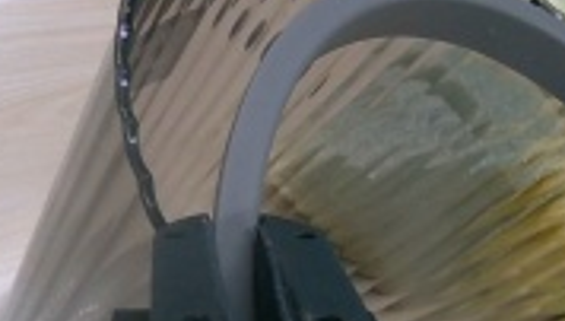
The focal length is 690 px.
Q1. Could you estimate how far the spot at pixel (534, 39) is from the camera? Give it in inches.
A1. 8.0

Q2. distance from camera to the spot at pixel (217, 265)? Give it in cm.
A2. 9.1

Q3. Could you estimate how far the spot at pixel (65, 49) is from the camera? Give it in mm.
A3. 469

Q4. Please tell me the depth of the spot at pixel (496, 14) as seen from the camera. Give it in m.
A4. 0.196

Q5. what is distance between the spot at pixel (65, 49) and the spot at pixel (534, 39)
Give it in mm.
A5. 346

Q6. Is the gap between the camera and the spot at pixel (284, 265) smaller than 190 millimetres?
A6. yes

